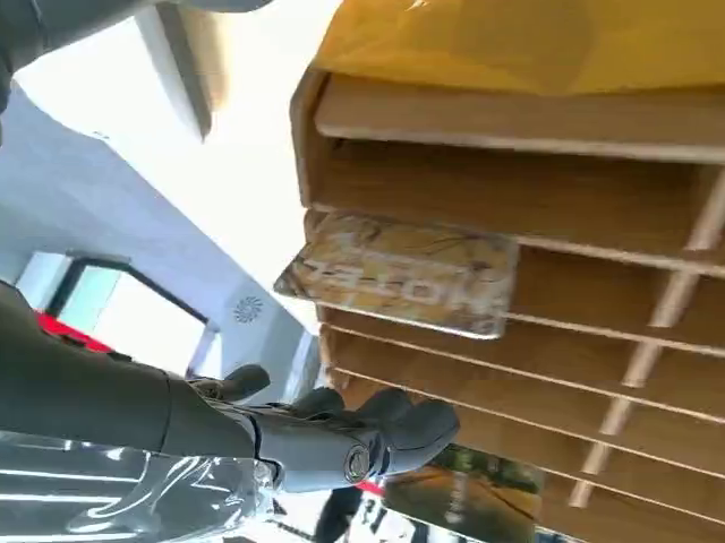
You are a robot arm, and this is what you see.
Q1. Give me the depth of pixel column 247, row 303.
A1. about 58.8 in

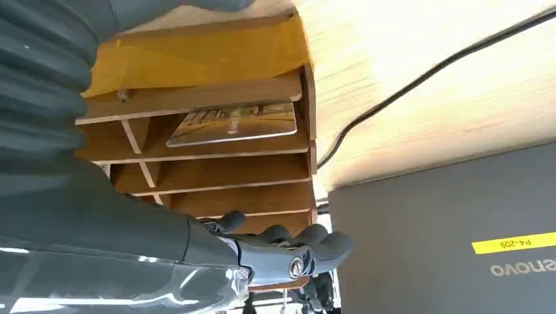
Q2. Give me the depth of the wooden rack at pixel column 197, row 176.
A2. about 7.5 in

